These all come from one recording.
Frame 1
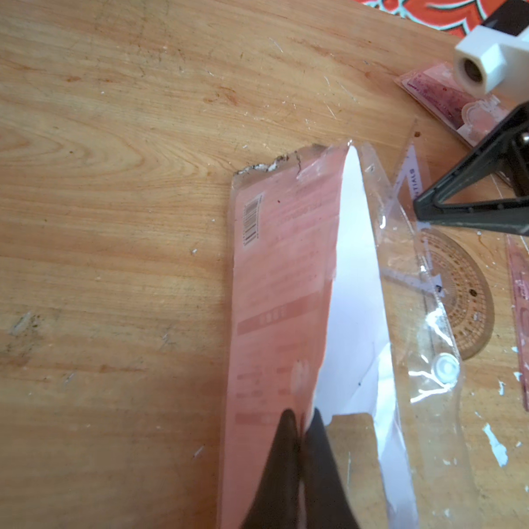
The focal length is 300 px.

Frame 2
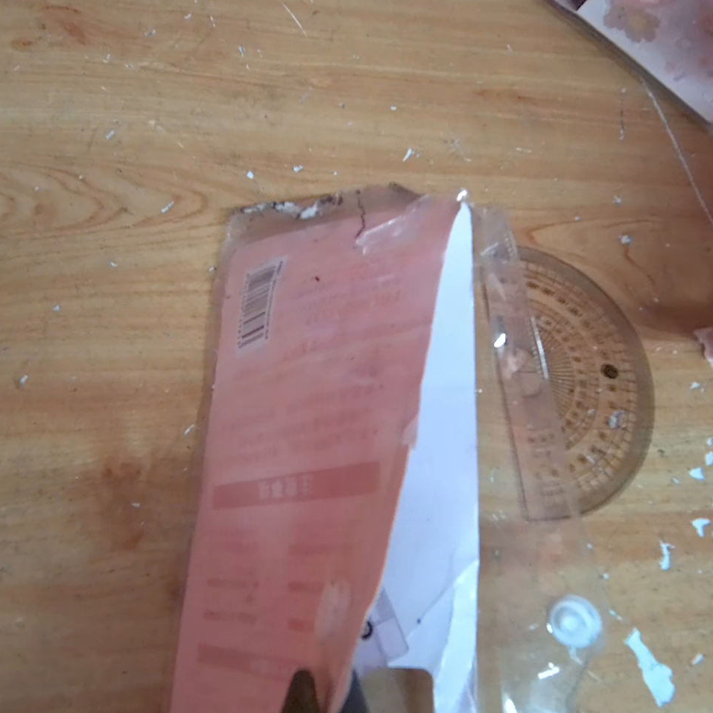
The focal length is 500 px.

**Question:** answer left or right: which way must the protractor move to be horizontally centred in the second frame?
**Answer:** left

